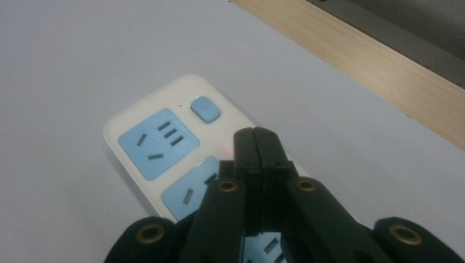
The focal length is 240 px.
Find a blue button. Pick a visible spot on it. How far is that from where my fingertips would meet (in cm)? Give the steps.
Where the fingertips would meet: at (250, 145), depth ≈ 11.2 cm
Blue button: at (205, 109), depth ≈ 14.3 cm
Ahead = object depth - fingertip depth = 14.3 - 11.2 = 3.1 cm
Right of the fingertips ≈ -2.5 cm
Down from the fingertips ≈ -2.0 cm
Straight-line distance = sqrt(ahead^2 + right^2 + down^2) = sqrt(3.1^2 + (-2.5)^2 + (-2.0)^2) = 4.5 cm
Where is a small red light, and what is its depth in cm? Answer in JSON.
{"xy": [226, 152], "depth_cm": 13.2}
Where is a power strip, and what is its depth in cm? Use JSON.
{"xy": [148, 143], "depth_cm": 13.2}
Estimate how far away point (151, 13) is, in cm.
23.1
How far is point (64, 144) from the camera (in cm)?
16.0
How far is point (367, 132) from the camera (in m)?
0.181
